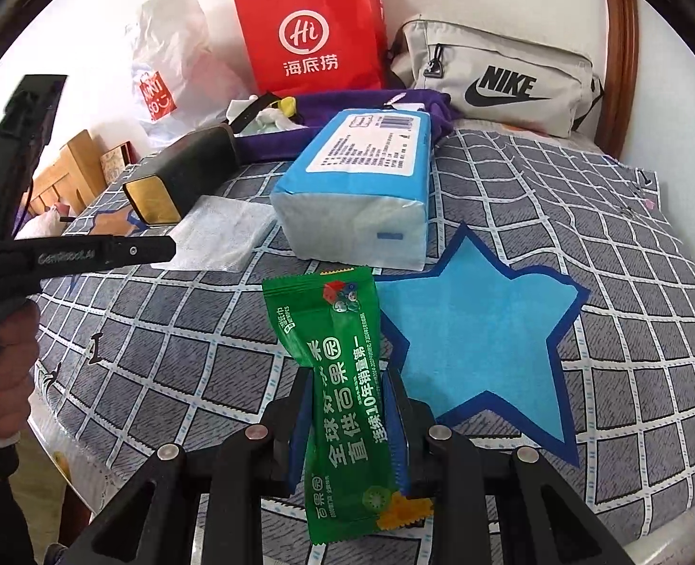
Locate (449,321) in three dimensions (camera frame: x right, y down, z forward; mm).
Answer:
(55, 21, 151)

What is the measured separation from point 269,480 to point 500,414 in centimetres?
10.4

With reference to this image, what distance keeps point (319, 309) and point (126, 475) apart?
0.488 ft

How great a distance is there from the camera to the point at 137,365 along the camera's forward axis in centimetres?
15.6

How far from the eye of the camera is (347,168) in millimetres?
164

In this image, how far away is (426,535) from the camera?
0.081 meters

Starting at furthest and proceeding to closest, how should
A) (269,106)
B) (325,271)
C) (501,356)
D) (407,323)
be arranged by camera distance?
(269,106) → (325,271) → (407,323) → (501,356)

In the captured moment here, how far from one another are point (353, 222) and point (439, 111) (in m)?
0.261

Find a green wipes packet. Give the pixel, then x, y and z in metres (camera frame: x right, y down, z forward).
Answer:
(342, 392), at (-0.002, 0.044, 0.112)

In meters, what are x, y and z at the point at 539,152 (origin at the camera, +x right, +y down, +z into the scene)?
(0.251, -0.176, 0.300)

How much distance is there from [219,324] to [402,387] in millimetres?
121

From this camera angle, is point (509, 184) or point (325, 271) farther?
point (509, 184)

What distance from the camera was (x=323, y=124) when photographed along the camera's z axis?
378mm

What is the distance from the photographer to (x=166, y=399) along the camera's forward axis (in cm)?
13.9

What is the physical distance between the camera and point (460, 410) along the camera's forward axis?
0.115 meters

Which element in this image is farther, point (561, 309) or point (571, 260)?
point (571, 260)

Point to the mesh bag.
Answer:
(220, 234)

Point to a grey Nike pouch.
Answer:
(500, 87)

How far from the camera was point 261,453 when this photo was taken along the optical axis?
68 millimetres

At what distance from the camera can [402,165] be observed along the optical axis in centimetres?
16.1
